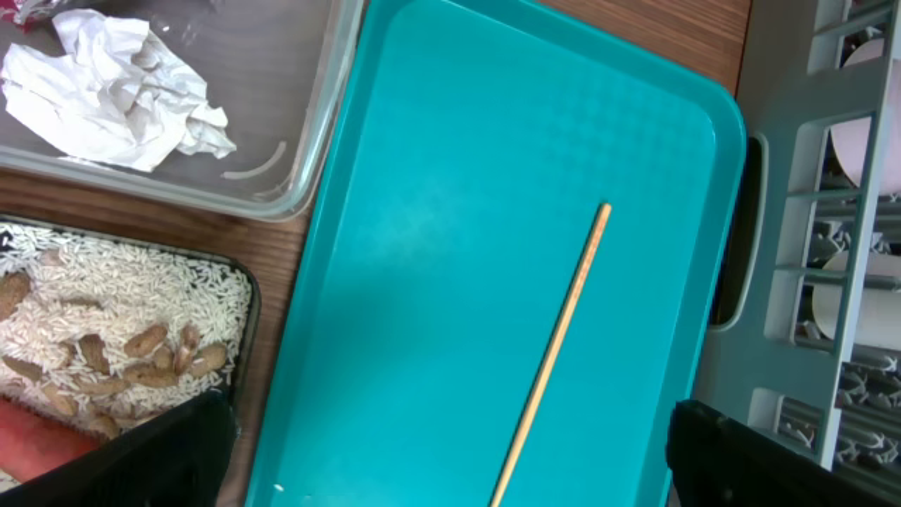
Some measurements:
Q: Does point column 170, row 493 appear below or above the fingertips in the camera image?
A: Below.
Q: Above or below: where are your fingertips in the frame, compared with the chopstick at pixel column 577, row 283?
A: Below.
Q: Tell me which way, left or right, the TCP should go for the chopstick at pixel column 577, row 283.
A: Right.
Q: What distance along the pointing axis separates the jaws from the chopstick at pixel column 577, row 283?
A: Approx. 22.0 cm.
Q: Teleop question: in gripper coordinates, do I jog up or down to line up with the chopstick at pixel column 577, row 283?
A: Down.
